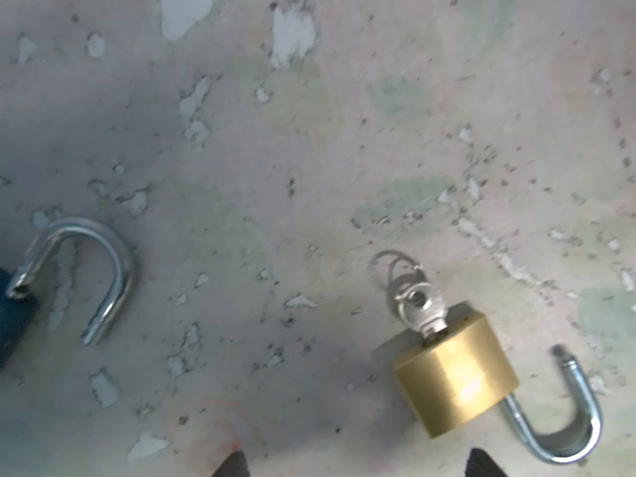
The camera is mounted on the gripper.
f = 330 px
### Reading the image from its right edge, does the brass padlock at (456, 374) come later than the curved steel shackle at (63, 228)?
no

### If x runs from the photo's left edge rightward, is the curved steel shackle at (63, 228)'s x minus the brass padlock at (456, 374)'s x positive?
no

